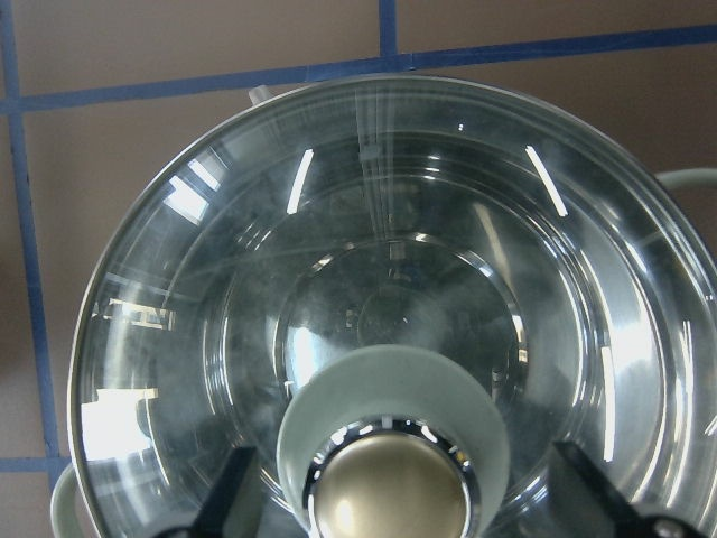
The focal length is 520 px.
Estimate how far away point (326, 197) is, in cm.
24.0
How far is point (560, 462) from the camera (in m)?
0.134
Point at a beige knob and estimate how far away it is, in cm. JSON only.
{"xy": [389, 487], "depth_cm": 12.9}
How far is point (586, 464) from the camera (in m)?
0.126
